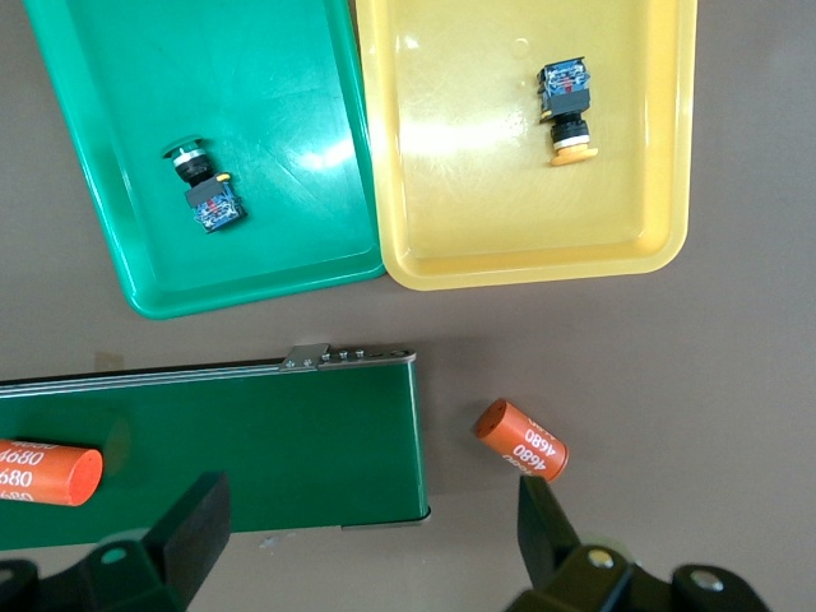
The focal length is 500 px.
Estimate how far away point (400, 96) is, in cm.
42.3
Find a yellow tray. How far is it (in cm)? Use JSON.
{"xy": [477, 209], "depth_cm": 44.6}
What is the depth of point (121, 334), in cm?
48.0
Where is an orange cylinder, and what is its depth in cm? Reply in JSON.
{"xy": [502, 427], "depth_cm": 45.5}
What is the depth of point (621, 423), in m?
0.493
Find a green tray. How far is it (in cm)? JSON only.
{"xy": [253, 75], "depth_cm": 42.2}
